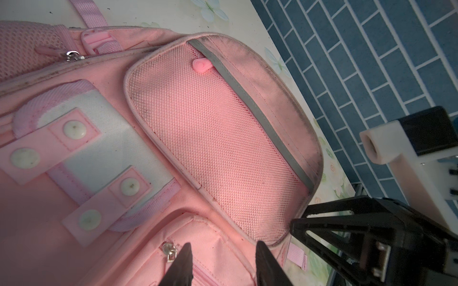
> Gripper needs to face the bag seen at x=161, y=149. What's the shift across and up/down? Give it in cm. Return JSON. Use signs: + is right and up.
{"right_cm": -5.5, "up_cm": 2.6}
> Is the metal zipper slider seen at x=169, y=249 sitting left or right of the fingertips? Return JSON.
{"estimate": "left"}
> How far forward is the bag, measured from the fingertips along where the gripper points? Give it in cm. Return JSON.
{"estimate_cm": 7.2}
